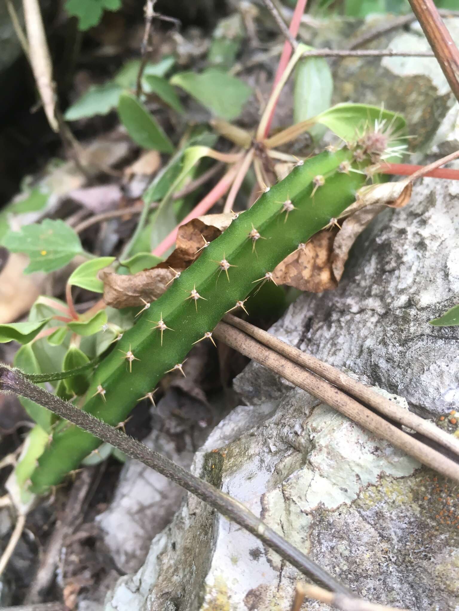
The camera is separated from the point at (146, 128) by 24.5 cm.
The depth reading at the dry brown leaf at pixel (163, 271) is 18.3 cm.
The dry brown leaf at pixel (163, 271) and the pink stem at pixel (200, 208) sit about 3.6 cm from each other.
